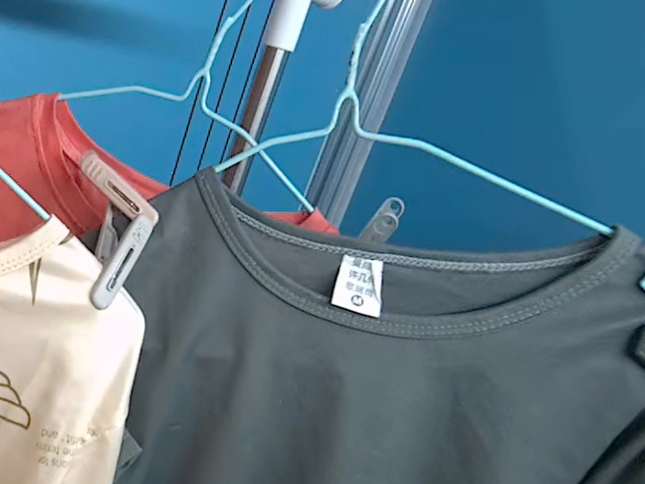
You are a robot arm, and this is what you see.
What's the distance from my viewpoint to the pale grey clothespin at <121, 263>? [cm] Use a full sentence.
The range from the camera to the pale grey clothespin at <121, 263> is 35.0 cm.
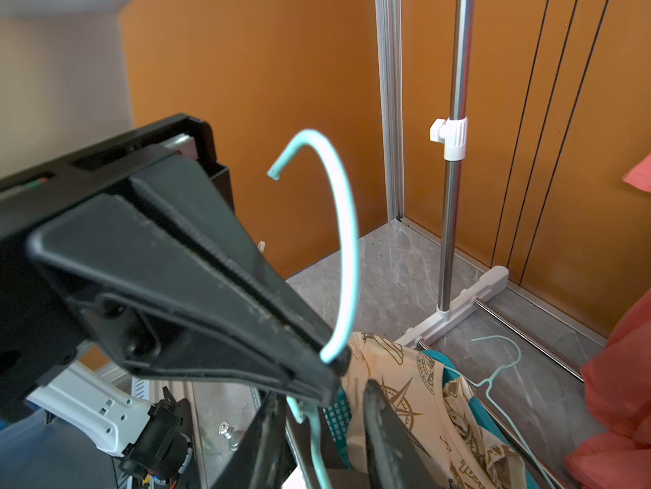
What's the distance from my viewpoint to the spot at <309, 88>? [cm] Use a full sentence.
The range from the camera to the spot at <309, 88> is 62.7 cm.
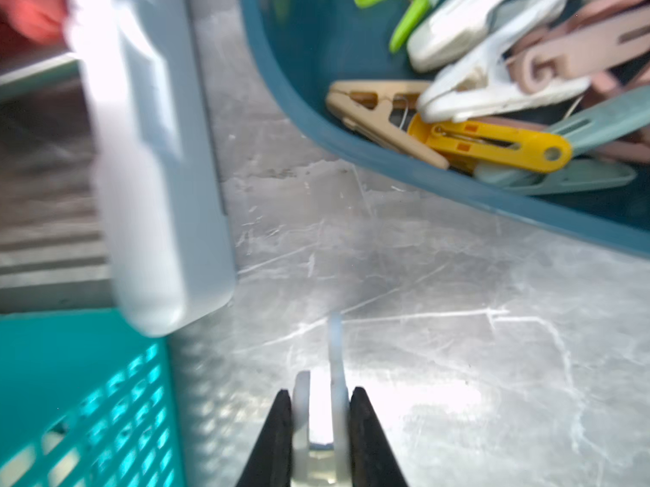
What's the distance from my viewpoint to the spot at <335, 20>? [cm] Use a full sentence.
The range from the camera to the spot at <335, 20> is 12.6 cm.
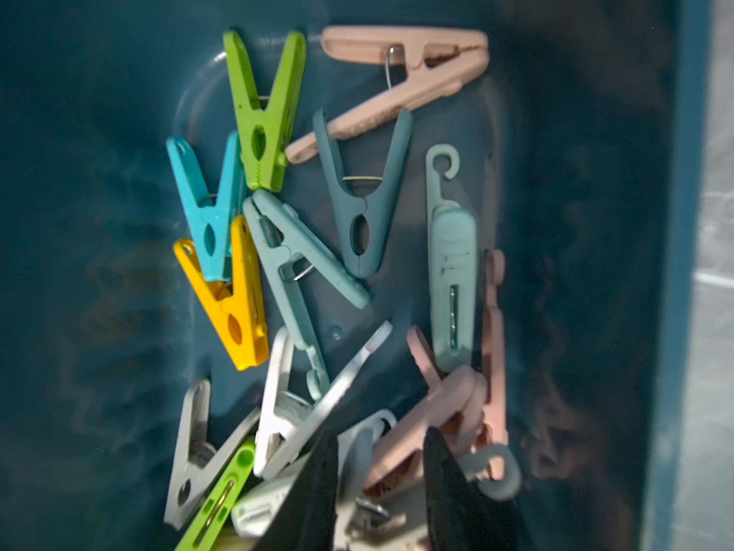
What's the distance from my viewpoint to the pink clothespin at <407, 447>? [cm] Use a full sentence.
The range from the camera to the pink clothespin at <407, 447> is 10.4 cm.
